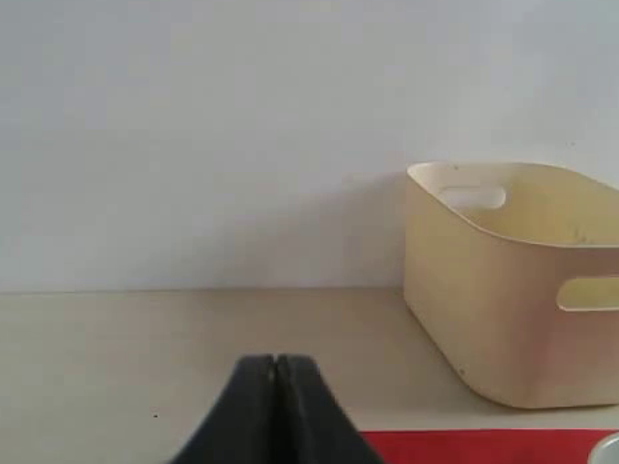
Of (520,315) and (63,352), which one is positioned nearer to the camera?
(520,315)

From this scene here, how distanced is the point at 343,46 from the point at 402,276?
25.5 cm

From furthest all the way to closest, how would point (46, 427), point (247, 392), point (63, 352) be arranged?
point (63, 352), point (46, 427), point (247, 392)

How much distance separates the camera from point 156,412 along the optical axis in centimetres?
49.0

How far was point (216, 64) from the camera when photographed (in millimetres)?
605

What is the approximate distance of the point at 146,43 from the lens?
59.0 cm

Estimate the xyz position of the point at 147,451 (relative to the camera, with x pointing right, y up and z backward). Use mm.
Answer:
(-112, -151, -450)

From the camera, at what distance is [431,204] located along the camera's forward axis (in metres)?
0.578

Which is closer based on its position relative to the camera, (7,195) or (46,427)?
(46,427)

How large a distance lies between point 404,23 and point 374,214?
18.9 centimetres

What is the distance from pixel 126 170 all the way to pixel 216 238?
11.4cm

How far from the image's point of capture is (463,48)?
62.9cm

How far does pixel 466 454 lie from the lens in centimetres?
44.9

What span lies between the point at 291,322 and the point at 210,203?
5.67 inches

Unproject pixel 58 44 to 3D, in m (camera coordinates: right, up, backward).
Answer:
(-0.225, 0.168, -0.580)

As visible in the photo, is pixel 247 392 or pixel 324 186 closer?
pixel 247 392

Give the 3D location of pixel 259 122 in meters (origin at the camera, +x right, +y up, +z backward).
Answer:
(-0.048, 0.106, -0.631)

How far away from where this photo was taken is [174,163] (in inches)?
25.03

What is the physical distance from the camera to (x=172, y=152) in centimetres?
63.1

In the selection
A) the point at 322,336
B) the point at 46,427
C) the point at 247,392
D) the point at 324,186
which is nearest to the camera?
the point at 247,392

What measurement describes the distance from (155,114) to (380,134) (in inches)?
8.65

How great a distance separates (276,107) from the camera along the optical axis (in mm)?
627

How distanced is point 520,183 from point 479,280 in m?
0.210
